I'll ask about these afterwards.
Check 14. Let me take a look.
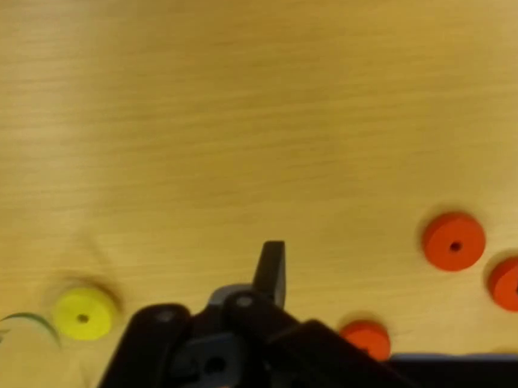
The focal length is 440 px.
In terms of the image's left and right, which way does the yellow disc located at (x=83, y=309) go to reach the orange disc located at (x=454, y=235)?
Right
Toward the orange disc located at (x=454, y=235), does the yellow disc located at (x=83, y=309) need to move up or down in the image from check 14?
Up
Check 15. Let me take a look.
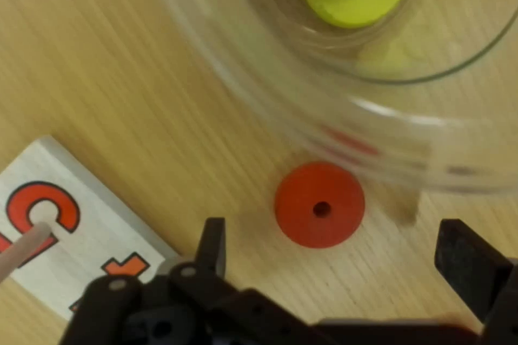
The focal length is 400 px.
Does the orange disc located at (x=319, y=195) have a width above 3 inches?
No
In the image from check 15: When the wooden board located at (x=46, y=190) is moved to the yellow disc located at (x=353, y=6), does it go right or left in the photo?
Right
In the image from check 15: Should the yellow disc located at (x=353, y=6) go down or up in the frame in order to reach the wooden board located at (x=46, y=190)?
Down
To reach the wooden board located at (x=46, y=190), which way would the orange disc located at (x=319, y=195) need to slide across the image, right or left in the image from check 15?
Left
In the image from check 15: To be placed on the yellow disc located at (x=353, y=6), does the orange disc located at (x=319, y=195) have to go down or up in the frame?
Up
